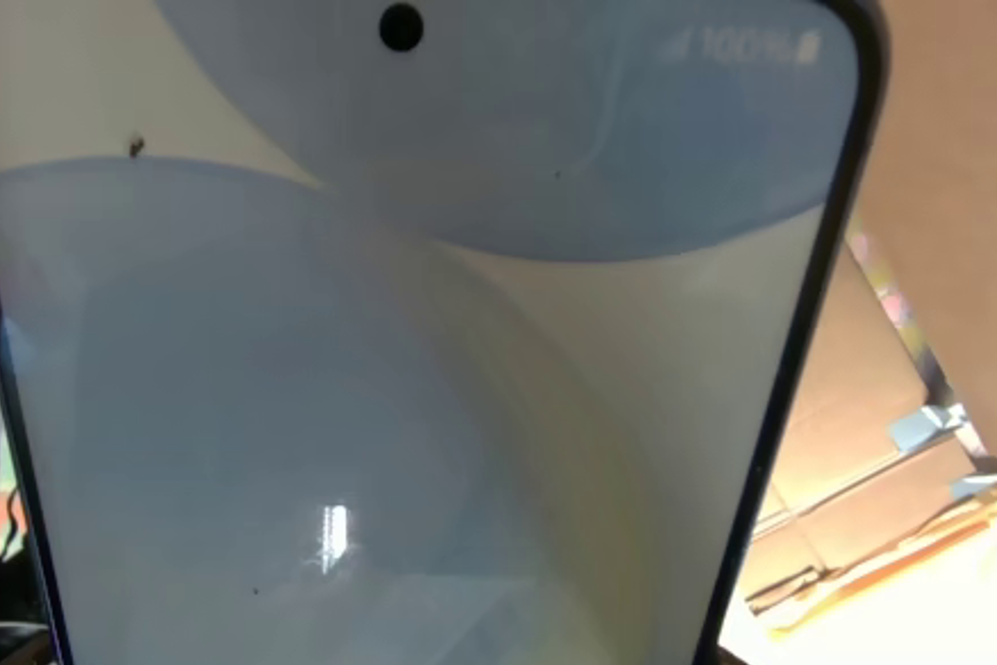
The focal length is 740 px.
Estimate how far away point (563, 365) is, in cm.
6.8
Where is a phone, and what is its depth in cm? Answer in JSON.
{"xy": [401, 247], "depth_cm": 6.5}
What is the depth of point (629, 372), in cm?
6.8
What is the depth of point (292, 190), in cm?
6.3
